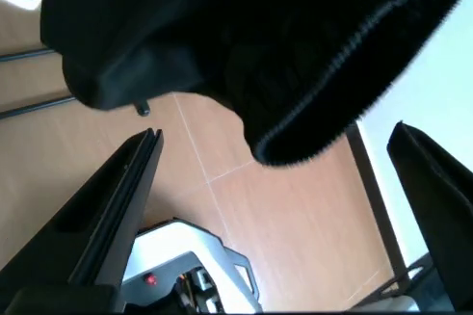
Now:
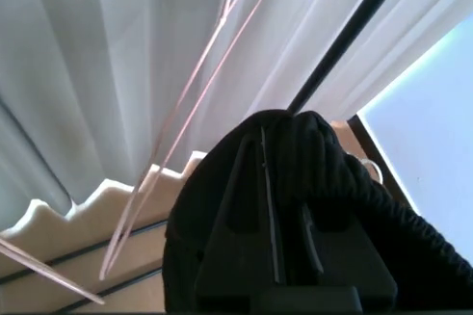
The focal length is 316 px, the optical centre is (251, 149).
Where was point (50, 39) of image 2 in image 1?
out of view
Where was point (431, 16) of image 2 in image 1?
out of view
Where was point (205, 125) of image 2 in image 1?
out of view
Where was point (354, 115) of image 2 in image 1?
out of view
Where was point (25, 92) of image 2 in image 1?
out of view
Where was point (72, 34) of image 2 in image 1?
out of view
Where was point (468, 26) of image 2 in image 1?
out of view
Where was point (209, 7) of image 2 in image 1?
out of view
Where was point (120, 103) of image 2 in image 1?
out of view
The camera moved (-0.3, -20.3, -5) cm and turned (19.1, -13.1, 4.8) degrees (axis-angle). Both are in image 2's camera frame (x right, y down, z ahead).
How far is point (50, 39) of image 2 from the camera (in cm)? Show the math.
In image 1: out of view, so can't triangulate
Depth by eye ≈ 54.5 cm
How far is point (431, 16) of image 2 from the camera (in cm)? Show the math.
In image 1: out of view, so can't triangulate
Depth by eye ≈ 105.2 cm
